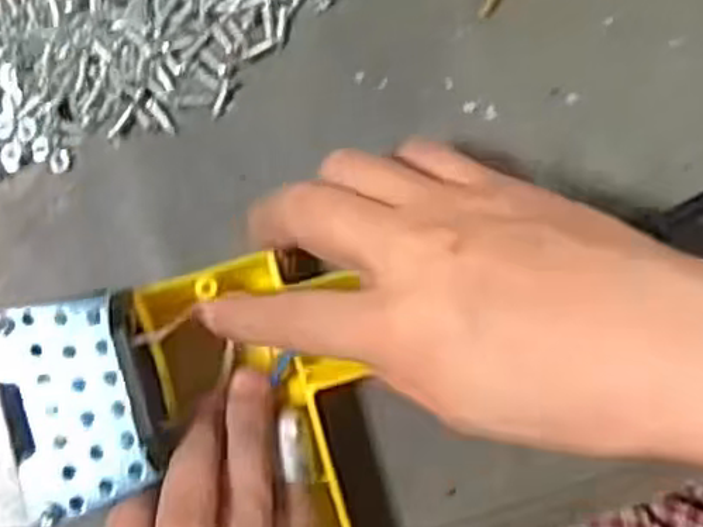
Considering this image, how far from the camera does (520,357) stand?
9.43 inches

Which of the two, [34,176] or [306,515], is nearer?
[306,515]

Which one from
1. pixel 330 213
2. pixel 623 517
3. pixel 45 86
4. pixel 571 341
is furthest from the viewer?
pixel 623 517

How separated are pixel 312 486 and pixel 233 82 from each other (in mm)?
139

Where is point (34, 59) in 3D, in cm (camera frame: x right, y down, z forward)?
(-11.1, -7.2, 31.4)

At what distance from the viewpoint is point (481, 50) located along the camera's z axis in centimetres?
32.0

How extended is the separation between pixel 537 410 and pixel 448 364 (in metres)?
0.025

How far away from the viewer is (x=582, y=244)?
248mm

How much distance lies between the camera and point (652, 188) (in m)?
0.318

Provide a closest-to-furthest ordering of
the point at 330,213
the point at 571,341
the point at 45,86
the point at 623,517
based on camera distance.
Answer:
the point at 571,341
the point at 330,213
the point at 45,86
the point at 623,517

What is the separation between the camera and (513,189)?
269 millimetres

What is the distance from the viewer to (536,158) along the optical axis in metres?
0.318

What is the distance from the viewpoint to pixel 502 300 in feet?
0.789

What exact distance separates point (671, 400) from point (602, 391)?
1.6 cm

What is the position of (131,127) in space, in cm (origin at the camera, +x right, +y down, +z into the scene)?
(-7.7, -4.8, 31.9)

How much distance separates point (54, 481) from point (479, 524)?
14.3cm

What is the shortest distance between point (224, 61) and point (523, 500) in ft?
0.594

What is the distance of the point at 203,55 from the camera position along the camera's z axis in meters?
0.318

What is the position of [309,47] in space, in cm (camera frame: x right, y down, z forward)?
(-1.5, -7.4, 31.9)

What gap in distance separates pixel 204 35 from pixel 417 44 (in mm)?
73

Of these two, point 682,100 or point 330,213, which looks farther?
point 682,100

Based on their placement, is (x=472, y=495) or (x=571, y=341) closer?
(x=571, y=341)

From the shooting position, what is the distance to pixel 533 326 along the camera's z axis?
0.239 meters
